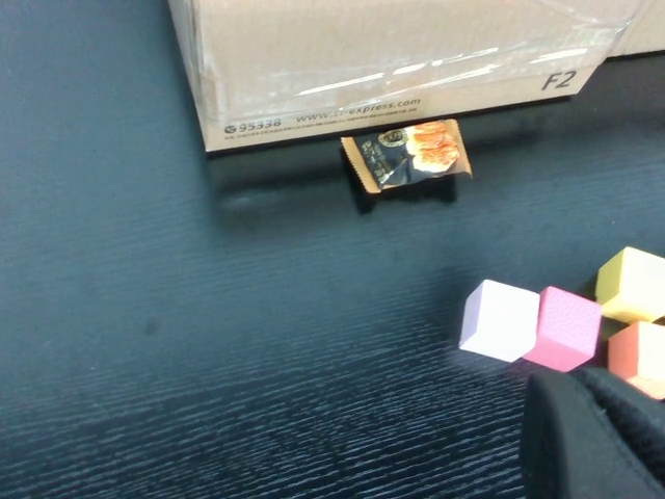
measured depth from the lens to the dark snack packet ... 450 mm
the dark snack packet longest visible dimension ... 84 mm
